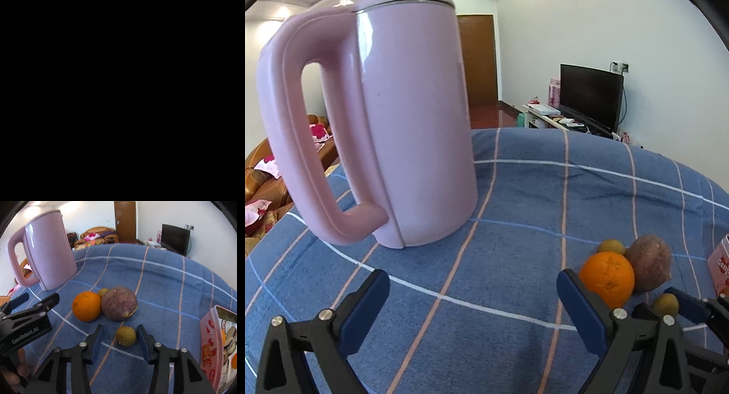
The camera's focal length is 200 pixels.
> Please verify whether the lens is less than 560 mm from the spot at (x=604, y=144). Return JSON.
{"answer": true}
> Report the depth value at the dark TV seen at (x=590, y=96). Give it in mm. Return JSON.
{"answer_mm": 1356}
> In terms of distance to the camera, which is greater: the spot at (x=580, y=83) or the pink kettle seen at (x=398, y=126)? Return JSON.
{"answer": "spot at (x=580, y=83)"}
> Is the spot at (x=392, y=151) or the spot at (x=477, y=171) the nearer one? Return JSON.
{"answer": "spot at (x=392, y=151)"}
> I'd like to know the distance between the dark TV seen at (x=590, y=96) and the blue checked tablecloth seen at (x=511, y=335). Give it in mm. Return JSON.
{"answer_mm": 1763}
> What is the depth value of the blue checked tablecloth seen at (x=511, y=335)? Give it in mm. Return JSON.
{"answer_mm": 113}
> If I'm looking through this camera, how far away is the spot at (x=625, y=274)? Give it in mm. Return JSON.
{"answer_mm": 110}
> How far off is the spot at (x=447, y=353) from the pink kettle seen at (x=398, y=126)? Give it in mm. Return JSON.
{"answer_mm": 154}
